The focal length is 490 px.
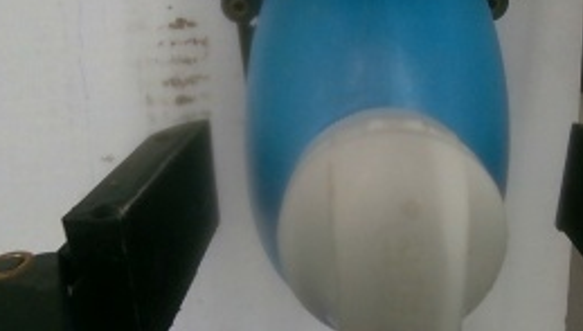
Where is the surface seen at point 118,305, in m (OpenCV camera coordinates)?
(-0.025, 0.020, 0.076)

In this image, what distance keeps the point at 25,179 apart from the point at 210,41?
145 mm

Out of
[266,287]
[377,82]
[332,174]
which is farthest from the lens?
[266,287]

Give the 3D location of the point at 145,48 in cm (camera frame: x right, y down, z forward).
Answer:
(-8.7, -7.0, 29.8)

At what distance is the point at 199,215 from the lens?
0.099m

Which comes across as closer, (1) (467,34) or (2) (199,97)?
(1) (467,34)

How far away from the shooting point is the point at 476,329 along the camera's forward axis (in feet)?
1.004

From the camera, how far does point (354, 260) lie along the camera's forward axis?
6.1cm

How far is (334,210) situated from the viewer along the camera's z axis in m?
0.062

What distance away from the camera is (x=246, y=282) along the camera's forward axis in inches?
12.48

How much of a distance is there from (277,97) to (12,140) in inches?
11.17

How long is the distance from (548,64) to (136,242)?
27.3cm

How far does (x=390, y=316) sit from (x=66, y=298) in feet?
0.135

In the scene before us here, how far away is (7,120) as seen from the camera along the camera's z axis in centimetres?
31.6

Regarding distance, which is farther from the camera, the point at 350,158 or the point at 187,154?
the point at 187,154

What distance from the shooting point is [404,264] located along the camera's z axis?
60 millimetres

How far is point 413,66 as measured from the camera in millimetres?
85

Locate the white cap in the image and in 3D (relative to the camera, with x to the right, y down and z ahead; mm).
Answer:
[392,246], at (12, 10, 59)
